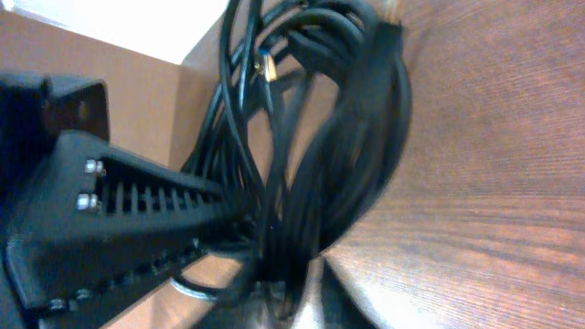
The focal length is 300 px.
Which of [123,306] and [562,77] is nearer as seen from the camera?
[123,306]

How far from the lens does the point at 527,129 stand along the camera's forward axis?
0.169 m

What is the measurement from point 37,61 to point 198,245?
2.620ft

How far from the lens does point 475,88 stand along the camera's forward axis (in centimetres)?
19.5

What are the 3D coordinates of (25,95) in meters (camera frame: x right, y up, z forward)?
(-0.086, 0.022, 0.096)

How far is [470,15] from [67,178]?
250 mm

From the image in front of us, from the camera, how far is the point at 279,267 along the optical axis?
0.107 m

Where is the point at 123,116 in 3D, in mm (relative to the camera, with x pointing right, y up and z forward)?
(-425, 120, 755)

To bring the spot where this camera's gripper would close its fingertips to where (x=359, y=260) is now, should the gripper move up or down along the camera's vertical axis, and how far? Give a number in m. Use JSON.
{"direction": "down", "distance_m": 0.049}

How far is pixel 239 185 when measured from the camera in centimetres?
14.7

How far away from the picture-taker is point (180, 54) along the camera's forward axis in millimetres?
795

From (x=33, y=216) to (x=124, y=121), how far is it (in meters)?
0.772

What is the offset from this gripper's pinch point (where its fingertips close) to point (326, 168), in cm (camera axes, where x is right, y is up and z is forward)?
(1.3, 3.3, 1.1)

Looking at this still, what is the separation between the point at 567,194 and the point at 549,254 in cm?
3.3

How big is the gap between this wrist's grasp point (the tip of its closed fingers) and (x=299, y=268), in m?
0.013

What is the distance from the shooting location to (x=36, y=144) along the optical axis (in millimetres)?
102

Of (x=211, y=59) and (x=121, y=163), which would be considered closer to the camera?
(x=121, y=163)

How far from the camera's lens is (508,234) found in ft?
0.558

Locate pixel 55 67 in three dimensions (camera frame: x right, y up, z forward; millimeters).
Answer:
(-540, 221, 675)

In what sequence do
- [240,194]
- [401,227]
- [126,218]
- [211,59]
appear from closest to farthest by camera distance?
1. [126,218]
2. [240,194]
3. [401,227]
4. [211,59]

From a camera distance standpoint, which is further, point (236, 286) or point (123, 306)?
point (123, 306)

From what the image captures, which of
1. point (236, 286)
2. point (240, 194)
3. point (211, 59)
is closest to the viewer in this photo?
point (236, 286)

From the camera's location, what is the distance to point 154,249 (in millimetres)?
102

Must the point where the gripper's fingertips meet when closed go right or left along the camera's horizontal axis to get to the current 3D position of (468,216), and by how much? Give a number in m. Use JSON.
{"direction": "right", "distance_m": 0.115}

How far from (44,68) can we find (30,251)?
80.1cm

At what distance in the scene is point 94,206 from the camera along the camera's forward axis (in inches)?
3.79

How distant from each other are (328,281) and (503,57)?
0.190m
